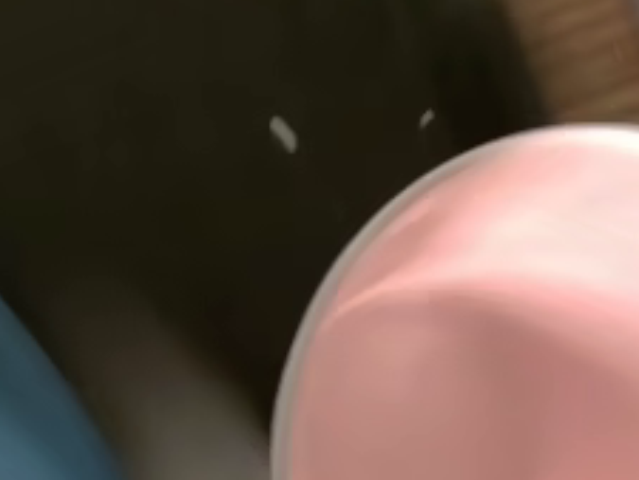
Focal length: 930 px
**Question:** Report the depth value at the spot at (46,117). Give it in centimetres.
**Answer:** 17.7 centimetres.

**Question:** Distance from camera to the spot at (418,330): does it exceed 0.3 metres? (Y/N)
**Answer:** N.

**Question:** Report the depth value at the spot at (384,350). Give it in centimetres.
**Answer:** 16.5 centimetres.

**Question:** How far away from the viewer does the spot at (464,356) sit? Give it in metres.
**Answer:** 0.165 metres.

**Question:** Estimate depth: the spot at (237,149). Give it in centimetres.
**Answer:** 18.1 centimetres.

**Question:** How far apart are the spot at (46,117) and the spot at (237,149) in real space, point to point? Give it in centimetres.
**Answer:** 3.6 centimetres.

